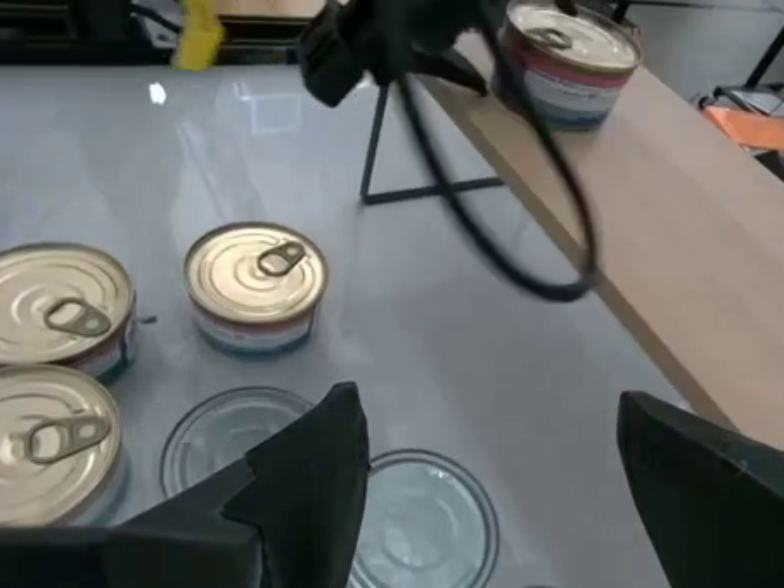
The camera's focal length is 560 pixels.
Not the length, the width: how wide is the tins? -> Around 3.2 inches
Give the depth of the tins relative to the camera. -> Around 13.6 inches
